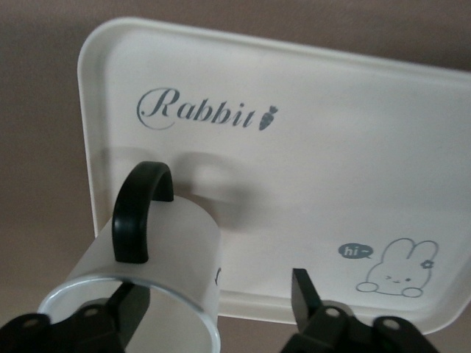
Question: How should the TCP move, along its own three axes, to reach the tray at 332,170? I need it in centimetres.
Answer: Measured from the fingertips in the gripper's own frame, the tray at 332,170 lies 7.5 centimetres to the right, 6.6 centimetres up and 3.6 centimetres forward.

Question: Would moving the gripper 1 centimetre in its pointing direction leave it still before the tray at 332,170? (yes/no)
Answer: Yes.

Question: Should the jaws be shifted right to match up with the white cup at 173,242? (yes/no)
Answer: No.

